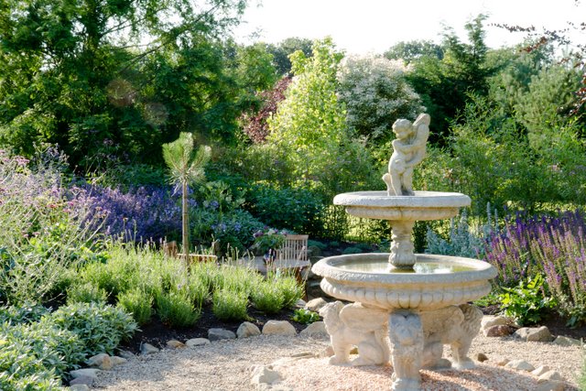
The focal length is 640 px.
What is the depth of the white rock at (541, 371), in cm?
507.0
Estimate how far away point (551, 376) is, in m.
4.885
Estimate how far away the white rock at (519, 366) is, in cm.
521.1
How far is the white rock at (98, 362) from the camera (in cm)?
539.5
